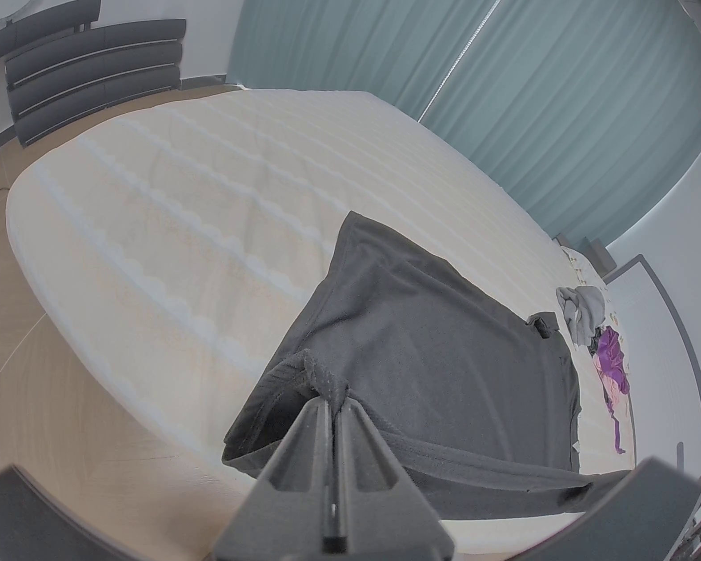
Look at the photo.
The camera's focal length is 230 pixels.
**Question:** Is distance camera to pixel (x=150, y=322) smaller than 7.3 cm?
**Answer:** no

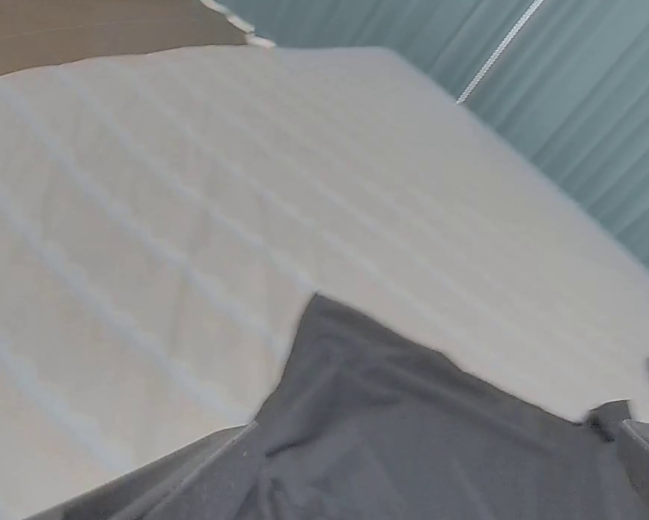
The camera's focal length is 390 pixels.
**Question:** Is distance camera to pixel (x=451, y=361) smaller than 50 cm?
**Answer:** yes

